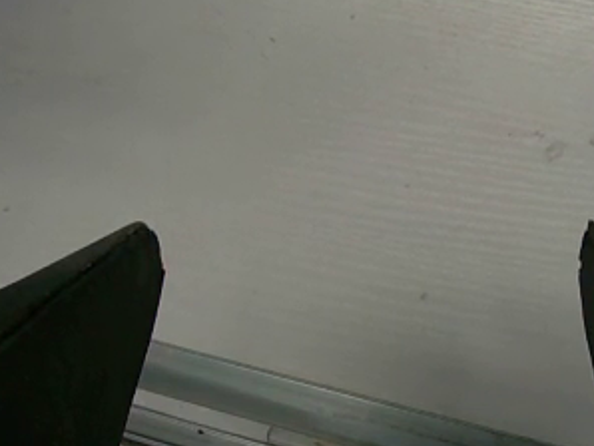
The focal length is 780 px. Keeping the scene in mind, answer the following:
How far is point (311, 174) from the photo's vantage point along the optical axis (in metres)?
0.283

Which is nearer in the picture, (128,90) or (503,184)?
(503,184)

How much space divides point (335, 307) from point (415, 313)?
29 millimetres

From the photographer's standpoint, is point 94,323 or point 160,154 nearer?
point 94,323

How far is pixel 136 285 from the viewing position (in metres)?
0.142

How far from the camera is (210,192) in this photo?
0.297 m

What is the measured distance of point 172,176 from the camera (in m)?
0.301

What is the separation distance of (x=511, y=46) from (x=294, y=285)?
0.115 m

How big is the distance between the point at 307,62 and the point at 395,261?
78 millimetres

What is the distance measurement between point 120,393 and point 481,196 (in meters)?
0.161

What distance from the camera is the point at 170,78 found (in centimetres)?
29.7

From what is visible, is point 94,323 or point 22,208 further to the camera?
point 22,208

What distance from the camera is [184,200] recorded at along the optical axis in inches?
11.84

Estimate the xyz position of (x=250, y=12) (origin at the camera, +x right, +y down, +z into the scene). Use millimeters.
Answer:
(-17, -77, 283)

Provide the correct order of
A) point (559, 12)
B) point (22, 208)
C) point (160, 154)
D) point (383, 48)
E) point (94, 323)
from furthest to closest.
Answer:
point (22, 208) → point (160, 154) → point (383, 48) → point (559, 12) → point (94, 323)

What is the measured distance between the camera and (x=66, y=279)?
117mm

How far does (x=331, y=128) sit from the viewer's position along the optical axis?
0.278m

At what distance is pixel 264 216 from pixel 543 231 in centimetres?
10.0

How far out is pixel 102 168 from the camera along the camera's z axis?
0.310 metres

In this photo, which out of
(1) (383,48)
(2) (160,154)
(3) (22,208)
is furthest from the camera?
(3) (22,208)

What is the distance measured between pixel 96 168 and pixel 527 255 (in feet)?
0.544

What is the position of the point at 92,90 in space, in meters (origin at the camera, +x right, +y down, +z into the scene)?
(-0.077, -0.051, 0.308)

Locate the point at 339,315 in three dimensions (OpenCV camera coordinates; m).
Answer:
(0.016, 0.033, 0.286)
